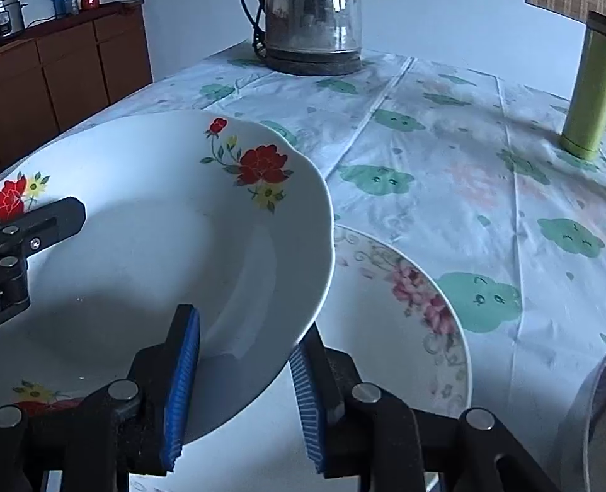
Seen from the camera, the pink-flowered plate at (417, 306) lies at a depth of 0.185 m.
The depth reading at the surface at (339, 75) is 0.534 m.
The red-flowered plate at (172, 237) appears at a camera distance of 0.162 m.
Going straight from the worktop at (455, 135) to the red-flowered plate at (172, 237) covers 0.352 m.
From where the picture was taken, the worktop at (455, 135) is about 0.401 m away.
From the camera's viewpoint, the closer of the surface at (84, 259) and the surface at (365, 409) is the surface at (365, 409).
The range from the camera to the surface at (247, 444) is 0.156 m.
